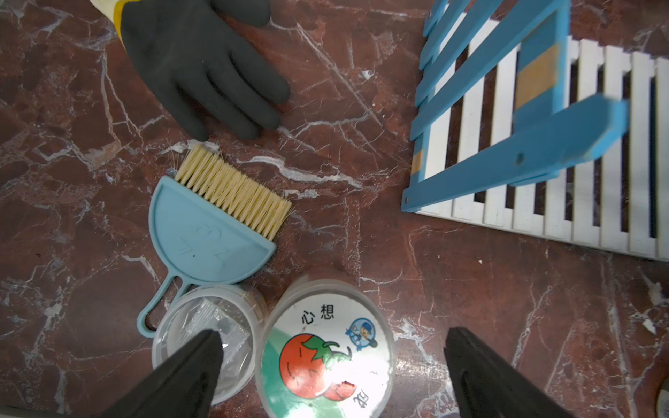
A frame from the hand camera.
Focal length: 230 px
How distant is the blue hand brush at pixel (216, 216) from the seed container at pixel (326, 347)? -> around 14.8cm
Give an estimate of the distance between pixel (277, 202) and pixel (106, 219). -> around 15.7cm
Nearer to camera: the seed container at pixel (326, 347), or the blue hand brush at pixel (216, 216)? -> the seed container
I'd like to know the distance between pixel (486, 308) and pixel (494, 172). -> around 17.8cm
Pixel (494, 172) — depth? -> around 11.6cm
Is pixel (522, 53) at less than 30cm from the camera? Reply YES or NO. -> YES
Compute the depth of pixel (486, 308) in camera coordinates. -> around 23.4cm
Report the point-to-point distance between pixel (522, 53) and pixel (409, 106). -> around 13.7cm
